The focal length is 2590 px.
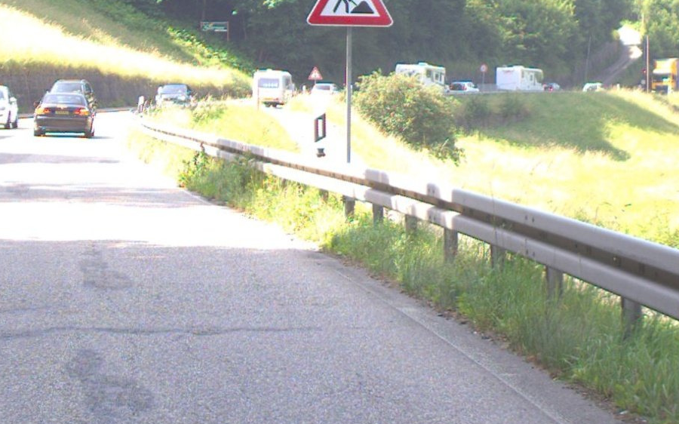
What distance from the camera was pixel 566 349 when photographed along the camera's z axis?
13794 mm

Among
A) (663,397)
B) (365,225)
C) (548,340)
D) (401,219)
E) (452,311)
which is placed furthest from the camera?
(365,225)

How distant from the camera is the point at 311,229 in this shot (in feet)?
85.6

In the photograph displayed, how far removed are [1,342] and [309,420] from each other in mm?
3819

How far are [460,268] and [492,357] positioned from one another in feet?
13.5

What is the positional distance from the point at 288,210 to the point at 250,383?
15.9m

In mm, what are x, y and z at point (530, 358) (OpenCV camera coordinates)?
(1057, 805, 14439)

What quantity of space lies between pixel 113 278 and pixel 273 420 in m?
8.20

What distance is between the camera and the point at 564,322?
14.3m

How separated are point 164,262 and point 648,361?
9.59 m

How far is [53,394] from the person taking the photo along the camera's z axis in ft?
41.0

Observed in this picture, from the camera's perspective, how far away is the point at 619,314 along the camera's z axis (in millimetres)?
13583

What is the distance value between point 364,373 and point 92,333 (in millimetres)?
2459

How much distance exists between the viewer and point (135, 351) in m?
14.4

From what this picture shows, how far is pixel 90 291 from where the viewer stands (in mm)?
18685

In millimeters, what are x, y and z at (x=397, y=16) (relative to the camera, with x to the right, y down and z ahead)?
(562, -1881, 25084)

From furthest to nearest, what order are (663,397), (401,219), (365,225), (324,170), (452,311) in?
(324,170), (365,225), (401,219), (452,311), (663,397)

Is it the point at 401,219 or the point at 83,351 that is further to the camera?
the point at 401,219

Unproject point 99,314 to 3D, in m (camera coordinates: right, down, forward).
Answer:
(-1.56, 0.66, 16.80)

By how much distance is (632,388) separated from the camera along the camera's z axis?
480 inches

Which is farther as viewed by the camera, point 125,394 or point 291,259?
point 291,259

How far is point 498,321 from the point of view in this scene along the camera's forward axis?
15.8m

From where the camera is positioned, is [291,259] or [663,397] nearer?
[663,397]
